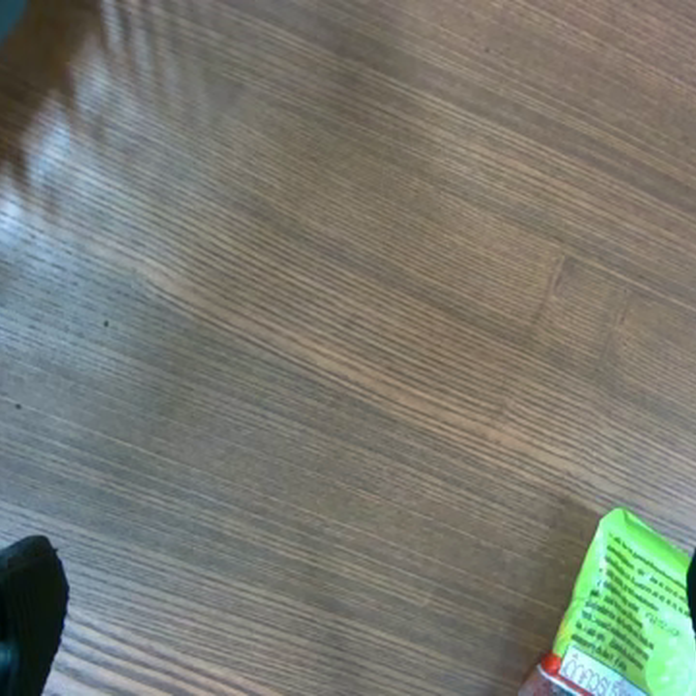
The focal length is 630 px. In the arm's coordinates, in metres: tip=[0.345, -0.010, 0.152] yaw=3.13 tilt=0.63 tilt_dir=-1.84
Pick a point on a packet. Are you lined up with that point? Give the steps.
Packet: pixel (621, 654)
Going straight down, the gripper lands at: (305, 491)
Gap right in the image: about 0.126 m
Gap up in the image: about -0.063 m
Image right, in the arm's axes = (cos(yaw), sin(yaw)) = (cos(3.13), sin(3.13)) = (-1.000, 0.012)
Image up, in the arm's axes = (-sin(yaw), cos(yaw)) = (-0.012, -1.000)
Move = gap right * image right + gap up * image up = 0.126 * (-1.000, 0.012) + (-0.063) * (-0.012, -1.000) = (-0.125, 0.065) m
Target = tip + move = (0.345, -0.010) + (-0.125, 0.065) = (0.220, 0.055) m
Distance to move = sqrt((-0.125)^2 + 0.065^2) = 0.141 m
Lined up (within 0.02 m)? 0.141 >= 0.02, so no
